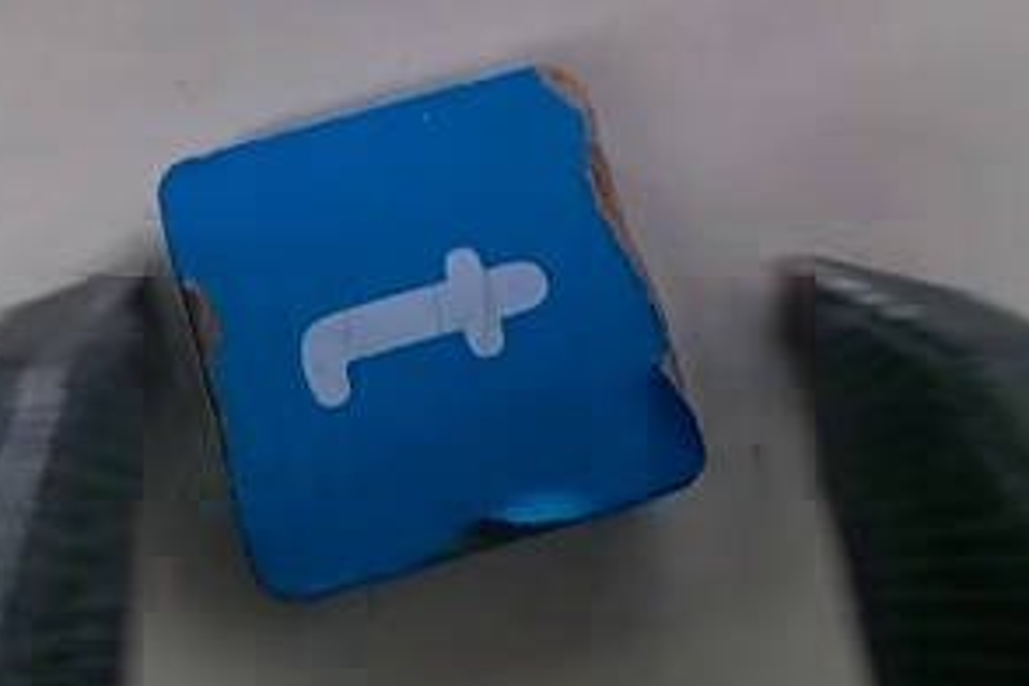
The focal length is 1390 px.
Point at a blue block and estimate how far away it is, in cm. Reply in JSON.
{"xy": [432, 344], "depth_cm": 9.8}
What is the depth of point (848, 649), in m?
0.092
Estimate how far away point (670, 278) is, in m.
0.103
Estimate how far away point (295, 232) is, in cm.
10.1
